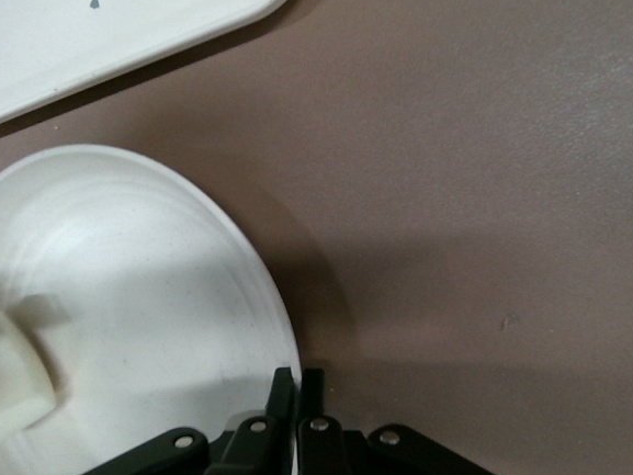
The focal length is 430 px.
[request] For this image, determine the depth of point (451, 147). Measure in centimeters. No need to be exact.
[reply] 15 cm
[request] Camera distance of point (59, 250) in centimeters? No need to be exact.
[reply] 20 cm
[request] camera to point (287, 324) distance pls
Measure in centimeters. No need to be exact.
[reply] 16 cm
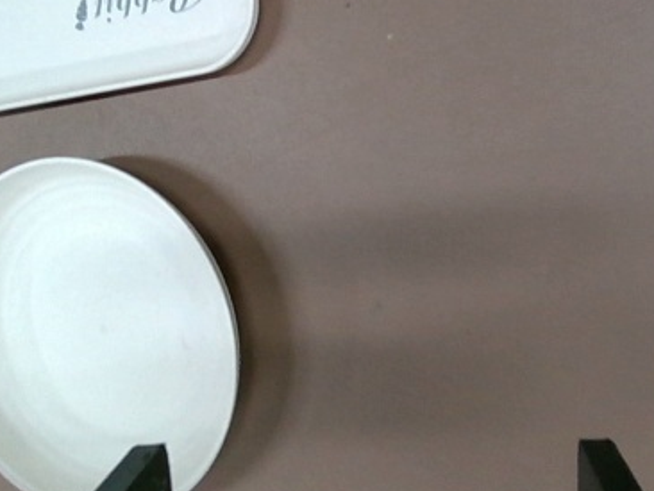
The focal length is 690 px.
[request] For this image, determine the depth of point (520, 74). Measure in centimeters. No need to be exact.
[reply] 30 cm
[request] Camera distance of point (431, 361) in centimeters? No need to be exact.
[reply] 34 cm
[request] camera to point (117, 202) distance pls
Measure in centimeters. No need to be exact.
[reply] 39 cm
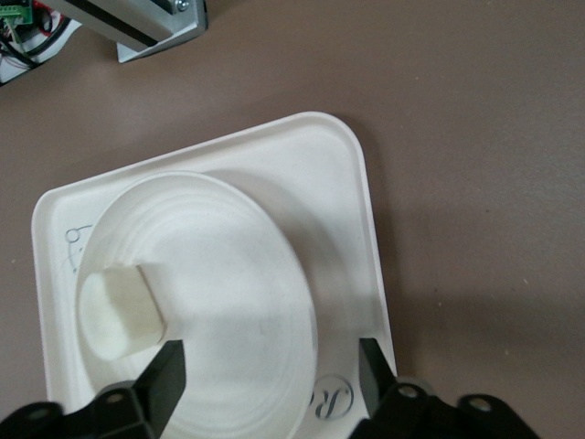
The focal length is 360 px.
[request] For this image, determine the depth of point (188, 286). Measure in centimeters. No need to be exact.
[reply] 26 cm
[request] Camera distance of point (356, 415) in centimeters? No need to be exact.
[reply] 21 cm
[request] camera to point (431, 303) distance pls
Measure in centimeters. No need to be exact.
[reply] 19 cm
